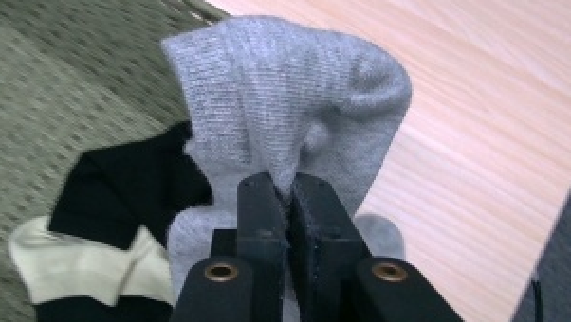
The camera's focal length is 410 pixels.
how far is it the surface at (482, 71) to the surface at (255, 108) 334 mm
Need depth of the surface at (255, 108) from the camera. 111 mm
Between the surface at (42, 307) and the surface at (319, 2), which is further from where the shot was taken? The surface at (319, 2)
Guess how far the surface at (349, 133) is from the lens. 142 mm
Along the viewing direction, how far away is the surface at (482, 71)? 384 mm
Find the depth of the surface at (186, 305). 62 mm
